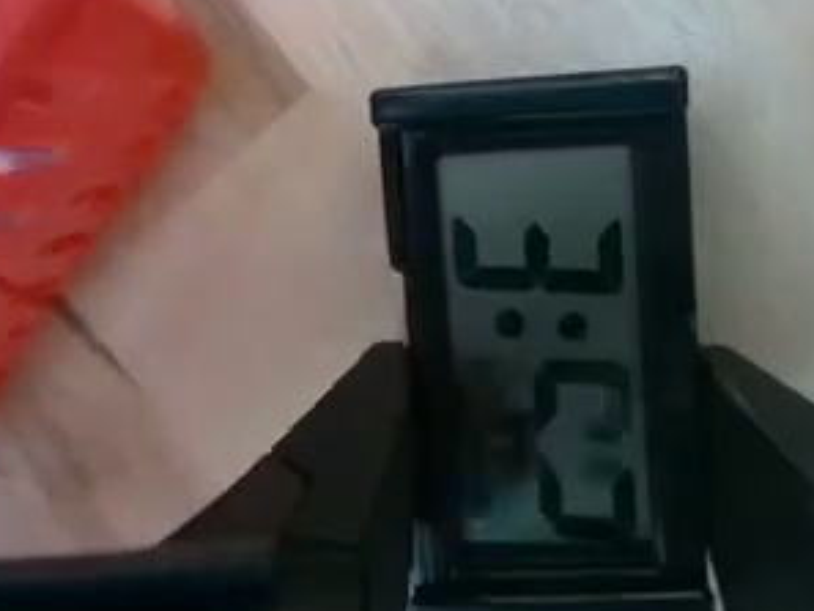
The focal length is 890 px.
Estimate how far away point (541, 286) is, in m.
0.09
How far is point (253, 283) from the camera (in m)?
0.11
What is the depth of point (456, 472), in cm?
9.5
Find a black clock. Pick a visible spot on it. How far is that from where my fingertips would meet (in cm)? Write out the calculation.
Where the fingertips would meet: at (580, 385), depth ≈ 11.0 cm
Black clock: at (535, 176), depth ≈ 9.2 cm
Forward = object depth - fingertip depth = 9.2 - 11.0 = -1.8 cm
Right of the fingertips ≈ -0.6 cm
Down from the fingertips ≈ -2.5 cm
Distance = √(forward² + right² + down²) = √((-1.8)² + (-0.6)² + (-2.5)²) = 3.1 cm
